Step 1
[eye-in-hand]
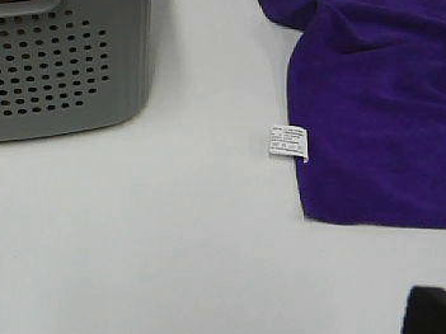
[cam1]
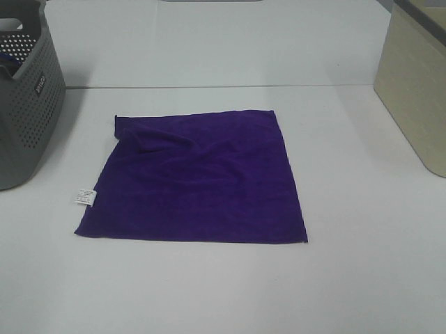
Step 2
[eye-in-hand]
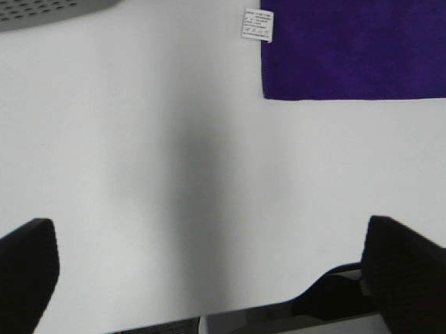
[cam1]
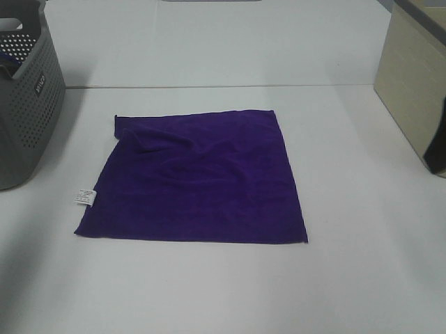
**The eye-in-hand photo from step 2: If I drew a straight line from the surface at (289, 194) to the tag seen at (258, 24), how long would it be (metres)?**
roughly 0.160 metres

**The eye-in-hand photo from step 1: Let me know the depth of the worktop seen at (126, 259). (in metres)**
0.409 metres or so.

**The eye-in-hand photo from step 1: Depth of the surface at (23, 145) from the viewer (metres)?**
Estimated at 0.464 metres.

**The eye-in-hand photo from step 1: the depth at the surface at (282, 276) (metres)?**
About 0.412 metres.

